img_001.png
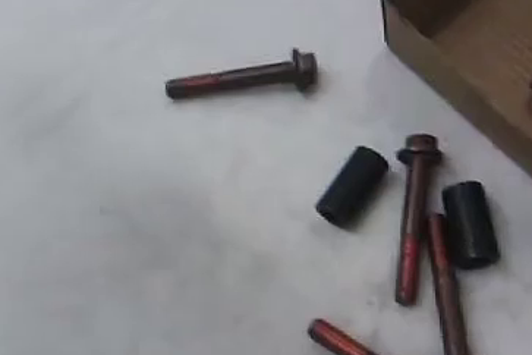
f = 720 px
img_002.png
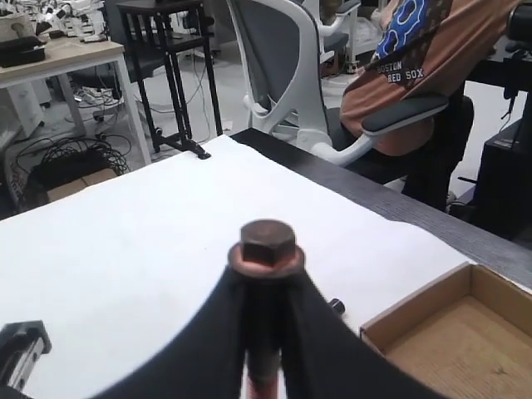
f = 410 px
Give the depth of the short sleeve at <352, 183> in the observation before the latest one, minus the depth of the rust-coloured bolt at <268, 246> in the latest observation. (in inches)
8.1
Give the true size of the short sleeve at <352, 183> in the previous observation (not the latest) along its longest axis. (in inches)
1.4
